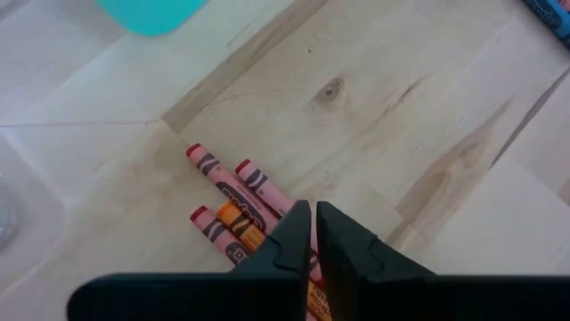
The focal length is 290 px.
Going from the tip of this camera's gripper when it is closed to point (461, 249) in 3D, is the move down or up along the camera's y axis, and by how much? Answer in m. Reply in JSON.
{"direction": "down", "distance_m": 0.021}

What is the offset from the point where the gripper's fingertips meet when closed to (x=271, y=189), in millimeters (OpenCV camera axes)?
(-17, -8, 18)

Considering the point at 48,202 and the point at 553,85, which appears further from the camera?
the point at 553,85

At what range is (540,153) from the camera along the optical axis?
0.146m

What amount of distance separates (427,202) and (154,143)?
0.131 metres

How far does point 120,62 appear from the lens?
137 millimetres

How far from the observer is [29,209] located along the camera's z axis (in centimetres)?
12.3

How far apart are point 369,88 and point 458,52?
5.5cm

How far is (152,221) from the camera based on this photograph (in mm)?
126

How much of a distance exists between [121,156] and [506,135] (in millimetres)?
188

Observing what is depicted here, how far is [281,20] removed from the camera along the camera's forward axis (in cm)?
14.8

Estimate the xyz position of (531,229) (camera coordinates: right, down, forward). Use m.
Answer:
(0.118, 0.032, 0.138)

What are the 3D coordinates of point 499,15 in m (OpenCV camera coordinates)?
(0.118, -0.082, 0.159)

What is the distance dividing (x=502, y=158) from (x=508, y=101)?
3.1 cm

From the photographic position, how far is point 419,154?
0.141 metres

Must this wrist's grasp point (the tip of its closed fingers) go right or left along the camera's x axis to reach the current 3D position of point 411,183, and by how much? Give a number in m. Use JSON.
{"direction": "right", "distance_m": 0.050}

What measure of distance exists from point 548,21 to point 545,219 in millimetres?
108

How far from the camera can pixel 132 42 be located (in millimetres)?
139

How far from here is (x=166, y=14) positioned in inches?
5.61

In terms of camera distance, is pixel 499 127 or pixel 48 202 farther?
pixel 499 127

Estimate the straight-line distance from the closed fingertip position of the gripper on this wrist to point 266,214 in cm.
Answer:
2.4

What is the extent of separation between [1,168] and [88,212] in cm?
4.3

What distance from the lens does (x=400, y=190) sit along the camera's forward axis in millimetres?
137

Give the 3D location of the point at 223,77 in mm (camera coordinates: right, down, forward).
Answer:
(-31, -42, 140)
